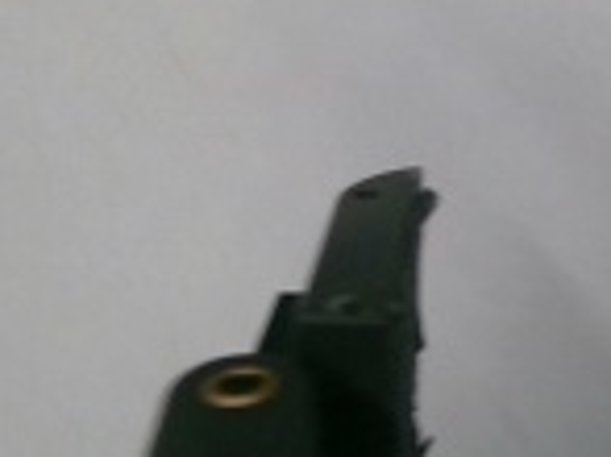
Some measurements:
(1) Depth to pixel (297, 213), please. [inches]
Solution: 6.7 inches
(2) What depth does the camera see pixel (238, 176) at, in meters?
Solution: 0.176 meters
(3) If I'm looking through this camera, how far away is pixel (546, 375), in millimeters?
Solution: 146 millimeters
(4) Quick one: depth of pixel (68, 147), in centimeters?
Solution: 18.8 centimeters
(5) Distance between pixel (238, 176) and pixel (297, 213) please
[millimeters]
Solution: 15 millimeters
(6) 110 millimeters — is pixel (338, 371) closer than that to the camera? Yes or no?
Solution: yes
